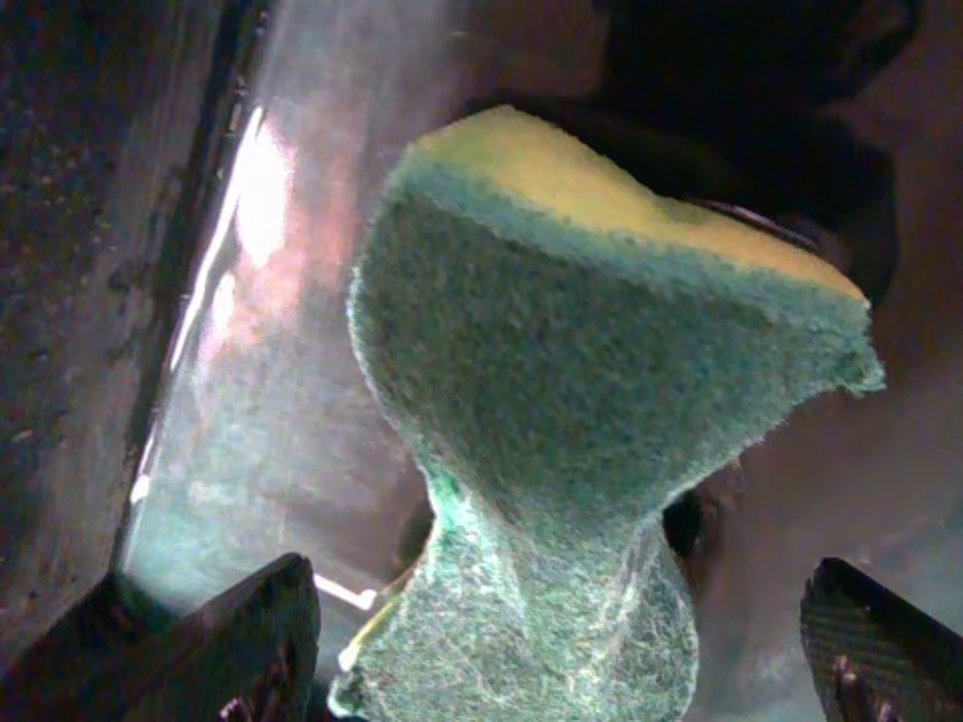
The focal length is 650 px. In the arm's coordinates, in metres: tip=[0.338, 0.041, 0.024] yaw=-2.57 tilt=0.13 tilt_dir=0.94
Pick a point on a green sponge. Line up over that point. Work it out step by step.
Green sponge: pixel (598, 331)
Going straight down, the gripper lands at: (557, 578)
Offset right in the image: about 0.005 m
Offset up in the image: about 0.042 m
Image right, in the arm's axes = (cos(yaw), sin(yaw)) = (cos(-2.57), sin(-2.57)) = (-0.841, -0.541)
Image up, in the arm's axes = (-sin(yaw), cos(yaw)) = (0.541, -0.841)
Move = offset right * image right + offset up * image up = 0.005 * (-0.841, -0.541) + 0.042 * (0.541, -0.841) = (0.019, -0.038) m
Target = tip + move = (0.338, 0.041) + (0.019, -0.038) = (0.357, 0.003) m
Length of the move = sqrt(0.019^2 + (-0.038)^2) = 0.042 m
Lined up to begin with (within 0.02 m)? 0.042 >= 0.02, so no
